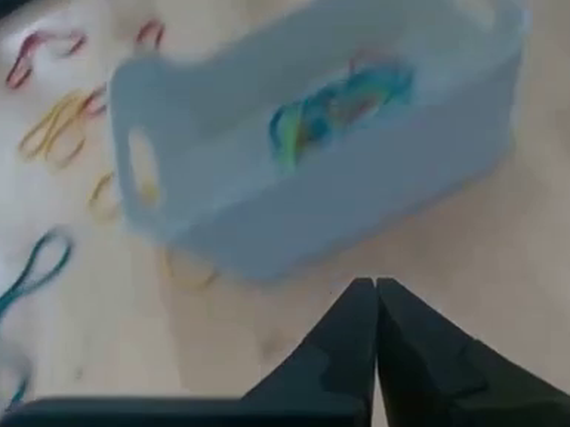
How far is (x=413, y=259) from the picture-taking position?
0.783 feet

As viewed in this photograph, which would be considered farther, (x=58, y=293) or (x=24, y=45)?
(x=24, y=45)

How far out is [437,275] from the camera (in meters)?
0.229

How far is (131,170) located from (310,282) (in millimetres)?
107

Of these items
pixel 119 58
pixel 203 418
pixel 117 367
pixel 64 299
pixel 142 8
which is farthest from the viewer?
pixel 142 8

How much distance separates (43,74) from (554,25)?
450 millimetres

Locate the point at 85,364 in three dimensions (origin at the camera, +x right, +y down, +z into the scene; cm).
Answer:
(-11.6, 8.9, 29.0)

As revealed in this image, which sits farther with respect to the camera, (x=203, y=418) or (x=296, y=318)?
(x=296, y=318)

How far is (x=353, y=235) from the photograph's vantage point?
25.5cm

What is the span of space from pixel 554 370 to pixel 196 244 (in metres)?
0.162

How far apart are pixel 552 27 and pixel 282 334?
23.9cm

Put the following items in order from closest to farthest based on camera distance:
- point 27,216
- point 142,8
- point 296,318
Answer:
point 296,318
point 27,216
point 142,8

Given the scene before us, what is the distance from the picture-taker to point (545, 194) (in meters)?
0.226

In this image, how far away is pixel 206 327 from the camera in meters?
0.269

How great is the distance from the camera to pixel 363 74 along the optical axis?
31.0cm

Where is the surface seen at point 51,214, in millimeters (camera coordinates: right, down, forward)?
(-173, 1, 375)

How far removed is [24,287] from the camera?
34.5 centimetres

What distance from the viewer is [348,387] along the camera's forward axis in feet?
0.197

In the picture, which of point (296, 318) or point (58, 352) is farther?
point (58, 352)

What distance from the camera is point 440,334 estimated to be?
0.244 ft

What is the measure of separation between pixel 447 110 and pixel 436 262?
0.077 m

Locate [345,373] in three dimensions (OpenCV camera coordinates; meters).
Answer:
(0.008, 0.021, 0.064)

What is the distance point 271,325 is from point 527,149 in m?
0.163
